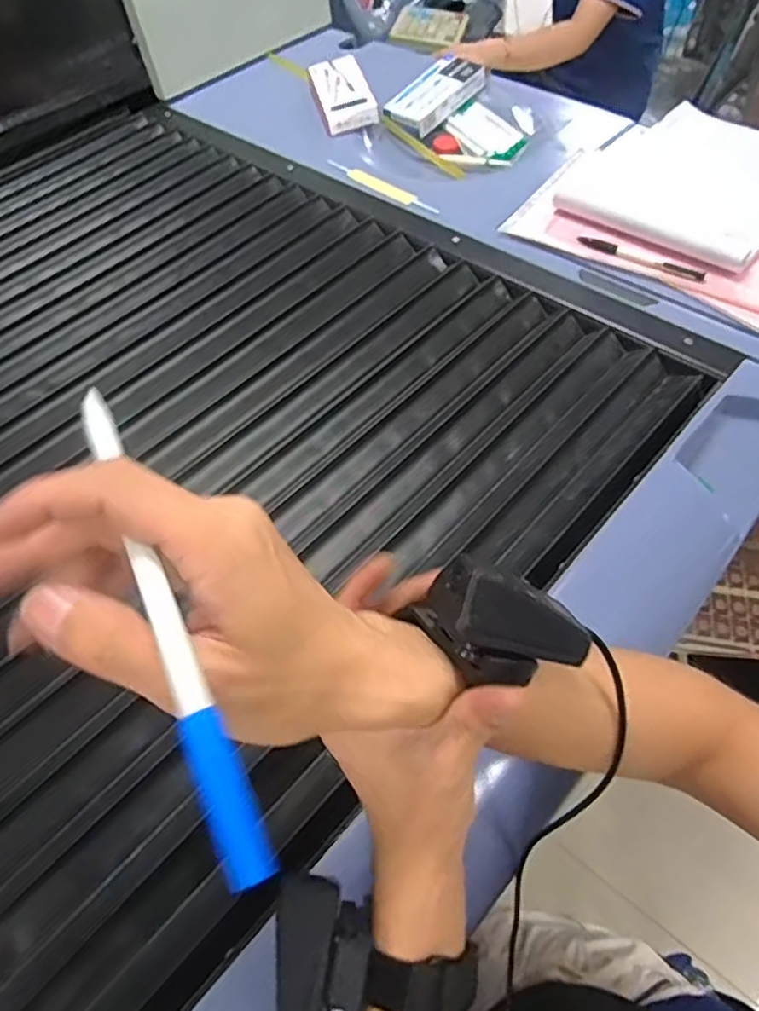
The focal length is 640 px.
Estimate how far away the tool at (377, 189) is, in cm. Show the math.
Edge pixels: (327, 162), (437, 215)
Actual span parallel to the image plane ≈ 15.3 cm
Span in pixels = √((437 − 327)² + (215 − 162)²) = 122 px
Distance from the camera = focal length × actual span ÷ span in pixels = 640 × 15.3 ÷ 122 = 80.3 cm
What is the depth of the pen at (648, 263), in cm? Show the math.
Edge pixels: (577, 238), (704, 279)
Actual span parallel to the image plane ≈ 14.0 cm
Span in pixels = √((704 − 577)² + (279 − 238)²) = 133 px
Distance from the camera = focal length × actual span ÷ span in pixels = 640 × 14.0 ÷ 133 = 67.4 cm
